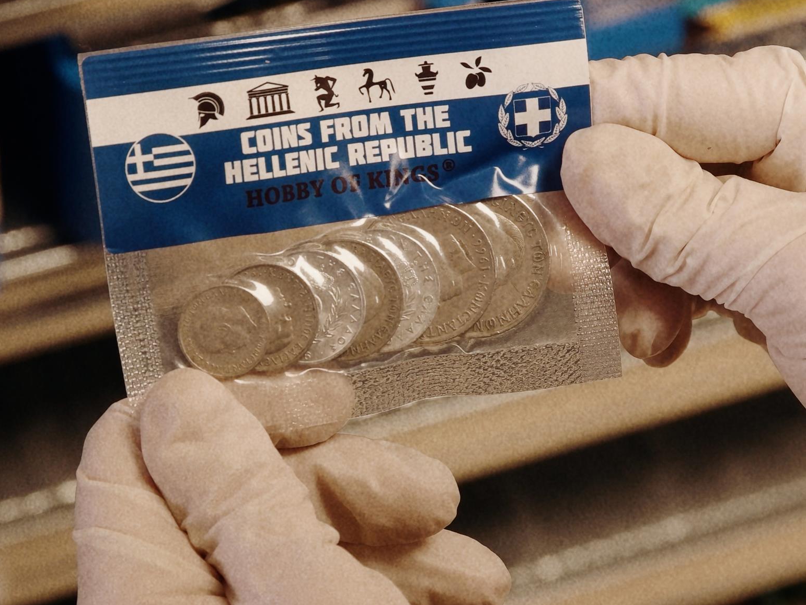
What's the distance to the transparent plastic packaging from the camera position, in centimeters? 31.3 cm.
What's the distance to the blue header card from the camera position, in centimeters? 30.6 cm.
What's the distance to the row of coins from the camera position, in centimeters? 31.4 cm.
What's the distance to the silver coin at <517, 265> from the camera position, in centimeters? 31.8 cm.
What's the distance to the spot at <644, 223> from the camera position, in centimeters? 30.9 cm.
